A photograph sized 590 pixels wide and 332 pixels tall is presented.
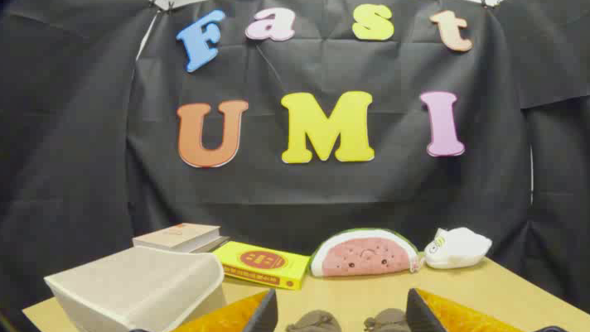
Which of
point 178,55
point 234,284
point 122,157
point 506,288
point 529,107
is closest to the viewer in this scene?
point 506,288

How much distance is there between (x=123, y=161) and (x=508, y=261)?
1.847m

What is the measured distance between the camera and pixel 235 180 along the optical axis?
1069 millimetres

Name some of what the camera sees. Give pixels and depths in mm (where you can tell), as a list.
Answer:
- yellow book (261, 266): 659 mm
- small white plush (458, 247): 597 mm
- watermelon-slice plush (365, 254): 652 mm
- storage box (138, 289)

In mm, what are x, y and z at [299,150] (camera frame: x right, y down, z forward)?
(17, -71, 1054)

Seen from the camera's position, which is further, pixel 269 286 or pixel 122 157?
pixel 122 157

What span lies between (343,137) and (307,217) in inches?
15.13

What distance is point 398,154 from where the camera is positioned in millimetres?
987

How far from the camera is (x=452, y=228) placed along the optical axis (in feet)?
3.056

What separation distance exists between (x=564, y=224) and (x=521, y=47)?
3.110ft

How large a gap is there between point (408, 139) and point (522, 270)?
0.908 metres

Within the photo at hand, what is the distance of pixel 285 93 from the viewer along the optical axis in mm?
1085

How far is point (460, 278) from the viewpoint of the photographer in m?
0.541

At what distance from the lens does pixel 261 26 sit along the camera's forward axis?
1.143 meters

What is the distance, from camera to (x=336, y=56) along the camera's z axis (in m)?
1.066

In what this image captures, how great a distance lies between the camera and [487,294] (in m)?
0.423

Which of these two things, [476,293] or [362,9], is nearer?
[476,293]

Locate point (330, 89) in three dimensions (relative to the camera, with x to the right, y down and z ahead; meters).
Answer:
(0.135, -0.365, 1.056)
